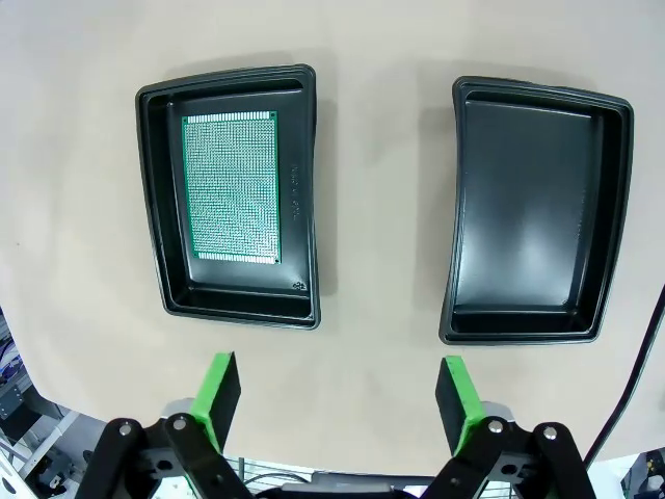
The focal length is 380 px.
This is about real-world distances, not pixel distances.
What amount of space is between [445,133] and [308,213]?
0.113 metres

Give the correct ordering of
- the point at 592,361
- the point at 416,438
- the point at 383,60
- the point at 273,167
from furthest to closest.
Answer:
the point at 416,438, the point at 592,361, the point at 273,167, the point at 383,60

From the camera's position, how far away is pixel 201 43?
24.4cm

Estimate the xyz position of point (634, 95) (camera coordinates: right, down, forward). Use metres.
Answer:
(0.241, -0.131, 0.205)

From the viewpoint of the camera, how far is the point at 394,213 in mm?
273

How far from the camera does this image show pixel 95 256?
0.329 meters

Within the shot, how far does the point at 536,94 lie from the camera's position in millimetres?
201

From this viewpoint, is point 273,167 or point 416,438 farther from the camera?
point 416,438

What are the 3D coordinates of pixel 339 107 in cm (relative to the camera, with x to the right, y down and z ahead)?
(0.5, -10.8, 25.0)

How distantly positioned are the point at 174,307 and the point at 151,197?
0.097m

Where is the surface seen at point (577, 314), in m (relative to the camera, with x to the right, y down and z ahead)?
(0.208, 0.047, 0.267)

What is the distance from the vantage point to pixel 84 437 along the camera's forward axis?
1.739 meters

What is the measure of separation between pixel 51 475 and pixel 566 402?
2888mm

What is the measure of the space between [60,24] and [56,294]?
306 mm

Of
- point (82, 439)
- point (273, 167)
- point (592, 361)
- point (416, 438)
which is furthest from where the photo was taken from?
point (82, 439)

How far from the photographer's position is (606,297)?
0.236 metres

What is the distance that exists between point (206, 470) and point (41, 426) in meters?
2.685

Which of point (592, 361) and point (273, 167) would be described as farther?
point (592, 361)

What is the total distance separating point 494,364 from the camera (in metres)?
0.308

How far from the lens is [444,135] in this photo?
24.7 centimetres

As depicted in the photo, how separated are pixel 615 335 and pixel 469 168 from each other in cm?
22.5

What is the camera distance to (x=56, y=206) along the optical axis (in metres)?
0.316

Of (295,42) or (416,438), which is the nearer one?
(295,42)
